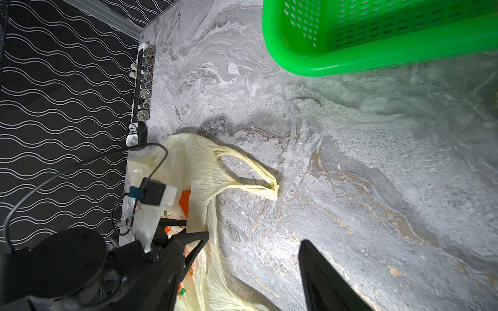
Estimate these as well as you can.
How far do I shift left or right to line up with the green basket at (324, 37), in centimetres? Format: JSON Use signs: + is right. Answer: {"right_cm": 10.3}
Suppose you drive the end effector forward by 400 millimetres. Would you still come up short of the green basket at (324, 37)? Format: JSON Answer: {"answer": false}
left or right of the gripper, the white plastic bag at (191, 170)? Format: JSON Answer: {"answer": "left"}
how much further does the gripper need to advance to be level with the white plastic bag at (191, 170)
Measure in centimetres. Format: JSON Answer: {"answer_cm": 24.2}
